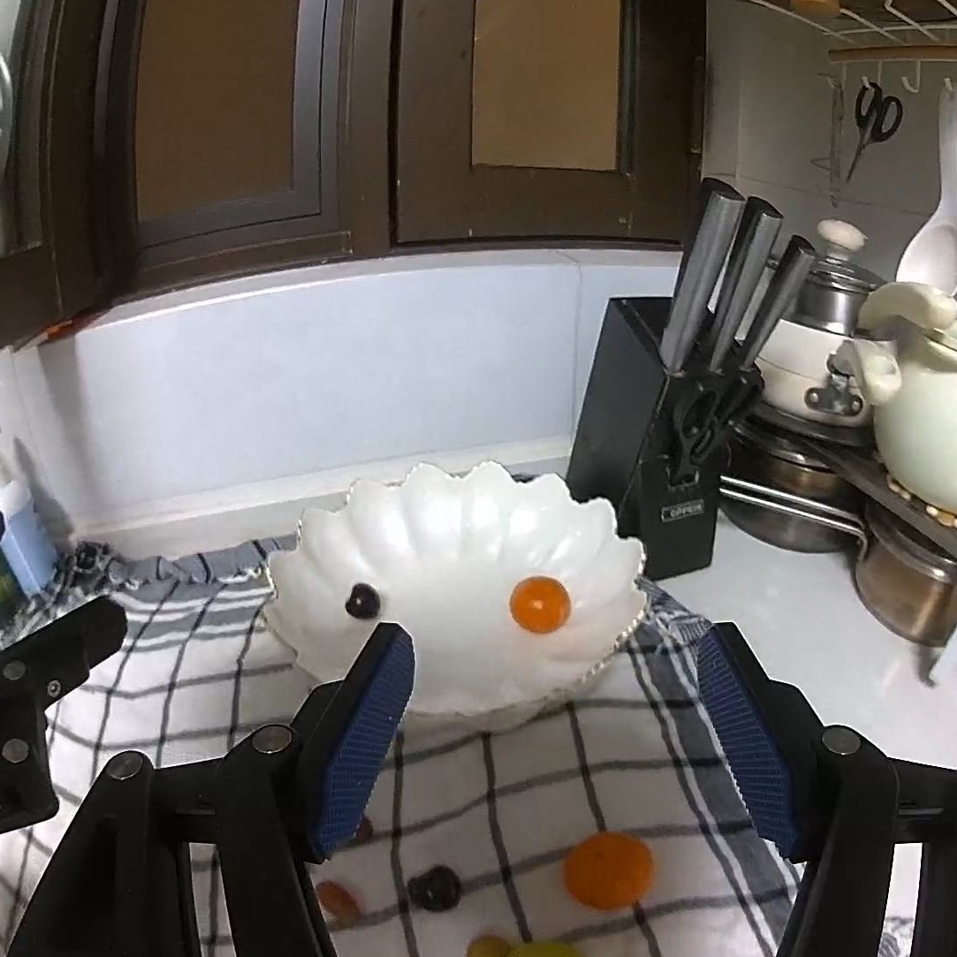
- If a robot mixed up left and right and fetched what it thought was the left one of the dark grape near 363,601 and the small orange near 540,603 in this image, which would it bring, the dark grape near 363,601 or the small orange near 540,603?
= the small orange
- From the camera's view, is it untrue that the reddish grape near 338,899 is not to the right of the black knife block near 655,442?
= no
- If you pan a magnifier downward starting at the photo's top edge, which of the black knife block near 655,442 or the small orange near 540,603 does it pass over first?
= the black knife block
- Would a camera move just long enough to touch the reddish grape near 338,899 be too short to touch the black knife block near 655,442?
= yes
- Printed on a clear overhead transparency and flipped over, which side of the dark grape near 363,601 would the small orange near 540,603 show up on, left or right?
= left
